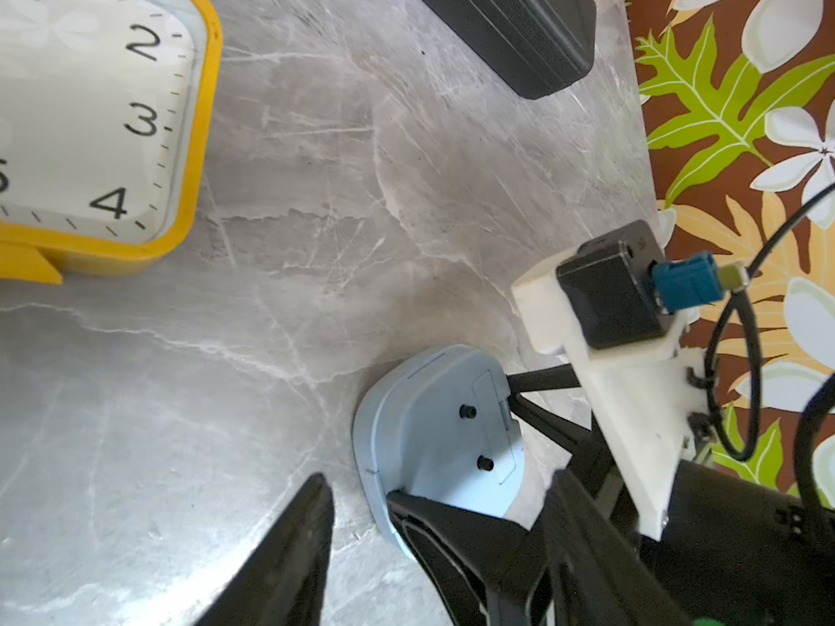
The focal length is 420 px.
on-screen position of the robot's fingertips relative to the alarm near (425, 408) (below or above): Below
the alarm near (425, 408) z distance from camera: 0.207m
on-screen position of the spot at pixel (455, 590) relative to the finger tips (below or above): Below
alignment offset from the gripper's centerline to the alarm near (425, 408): Left 0.006m and down 0.066m
